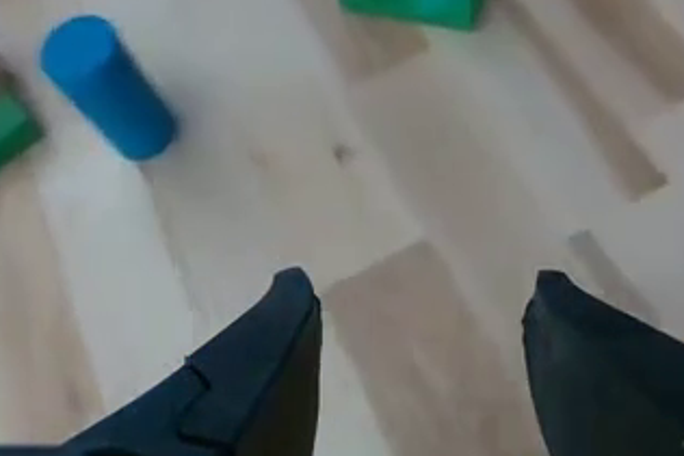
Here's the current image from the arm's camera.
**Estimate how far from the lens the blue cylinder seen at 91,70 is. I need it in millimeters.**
Somewhere near 242 mm.

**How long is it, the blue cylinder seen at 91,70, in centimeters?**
around 6.4 cm

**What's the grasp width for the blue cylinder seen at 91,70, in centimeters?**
Something like 2.6 cm.

